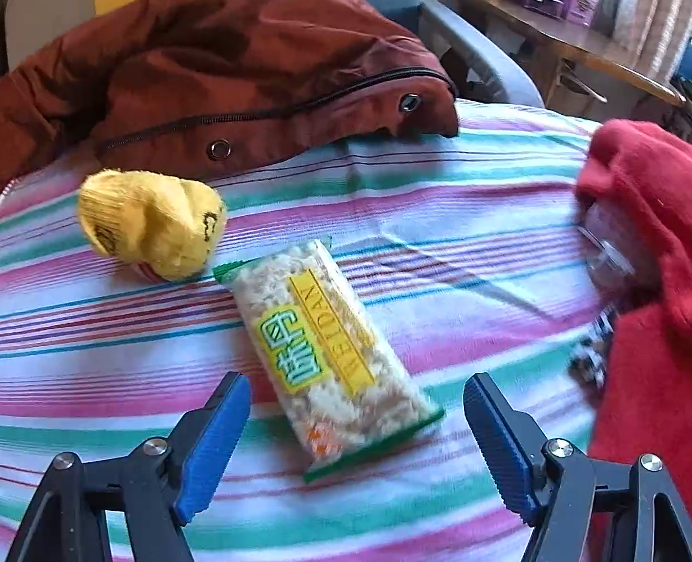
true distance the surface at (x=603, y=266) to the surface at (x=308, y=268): 177 millimetres.
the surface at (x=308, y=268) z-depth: 157 millimetres.
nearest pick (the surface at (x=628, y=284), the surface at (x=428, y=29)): The surface at (x=628, y=284).
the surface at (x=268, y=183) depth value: 212 millimetres.
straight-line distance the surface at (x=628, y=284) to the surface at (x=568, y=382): 75 millimetres.
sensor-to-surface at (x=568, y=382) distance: 145 millimetres.
